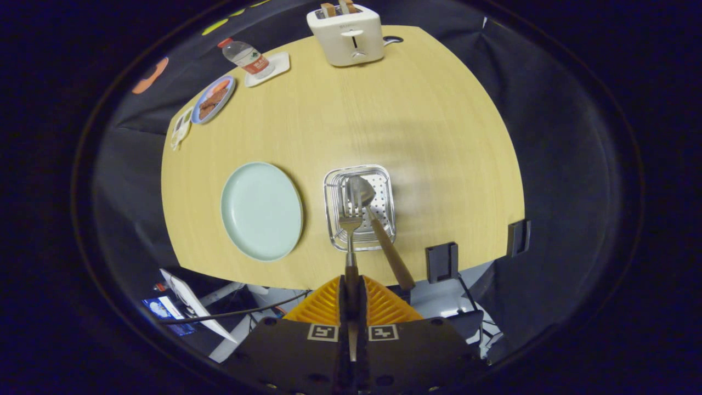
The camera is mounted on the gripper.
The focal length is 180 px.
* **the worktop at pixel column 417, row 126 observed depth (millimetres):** 272
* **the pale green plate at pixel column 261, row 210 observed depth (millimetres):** 307
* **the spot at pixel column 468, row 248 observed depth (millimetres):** 258
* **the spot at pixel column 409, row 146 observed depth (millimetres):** 275
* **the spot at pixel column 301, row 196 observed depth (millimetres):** 300
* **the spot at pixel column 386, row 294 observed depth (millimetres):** 105
